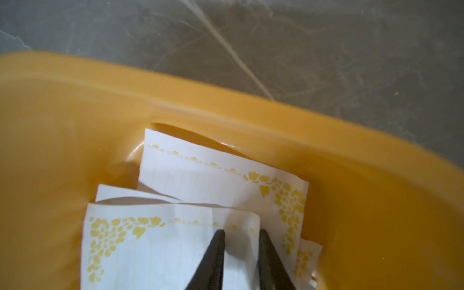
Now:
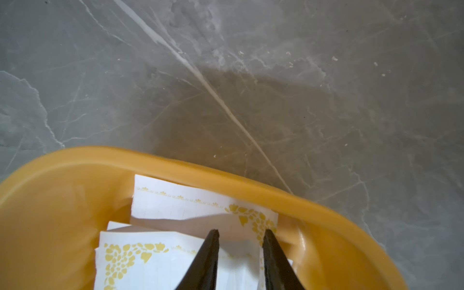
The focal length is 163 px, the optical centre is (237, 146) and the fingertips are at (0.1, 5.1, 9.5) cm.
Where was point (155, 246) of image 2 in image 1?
[150, 220]
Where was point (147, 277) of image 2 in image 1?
[139, 255]
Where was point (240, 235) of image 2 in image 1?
[259, 207]
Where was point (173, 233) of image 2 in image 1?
[172, 206]
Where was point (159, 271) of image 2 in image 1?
[154, 247]
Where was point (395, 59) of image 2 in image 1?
out of view
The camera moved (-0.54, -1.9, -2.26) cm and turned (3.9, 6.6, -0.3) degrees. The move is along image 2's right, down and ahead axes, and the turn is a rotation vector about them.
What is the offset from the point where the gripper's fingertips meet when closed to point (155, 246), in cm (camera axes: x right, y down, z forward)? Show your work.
In image 1: (150, 220)
Lens distortion: small
Without the rotation = (150, 220) rotated by (-3.9, -6.6, 0.3) degrees = (120, 239)
Parallax in x = 120 - 155 = -35 px
Pixels from centre = 120 - 237 = -117 px
Depth = (focal length × move right - pixels from centre × move ahead) / parallax = (163 × (-0.54) - (-117) × (-2.26)) / (-35) = (-88.02 - 264.42) / (-35) = -352.44 / (-35) = 10.1 cm
Right of the camera ≈ -5.1 cm
Down from the camera ≈ 5.8 cm
Offset = (right, down, depth) - fingertips = (-5.1, 5.8, 10.1) - (0.1, 5.1, 9.5) = (-5.2, 0.7, 0.6) cm
Between the fingers? no
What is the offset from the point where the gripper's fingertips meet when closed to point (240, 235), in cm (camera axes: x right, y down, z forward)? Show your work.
In image 1: (259, 207)
Lens distortion: small, but non-square pixels can throw off triangulation
Depth ≈ 10.4 cm
Right of the camera ≈ 0.2 cm
Down from the camera ≈ 5.3 cm
Offset = (right, down, depth) - fingertips = (0.2, 5.3, 10.4) - (0.1, 5.1, 9.5) = (0.1, 0.2, 0.9) cm
Between the fingers? maybe
